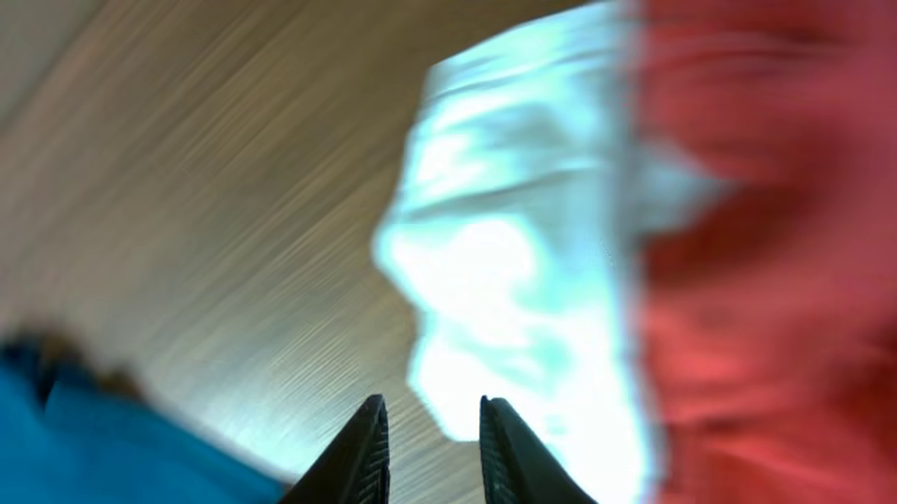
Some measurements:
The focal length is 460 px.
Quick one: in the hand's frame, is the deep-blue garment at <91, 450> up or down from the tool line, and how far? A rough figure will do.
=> The gripper should go 18 cm down.
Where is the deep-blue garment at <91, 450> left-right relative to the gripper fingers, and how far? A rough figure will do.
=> Best guess: 24 cm to the left.
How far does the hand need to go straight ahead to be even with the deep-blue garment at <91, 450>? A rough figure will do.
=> 15 cm from the fingertips.
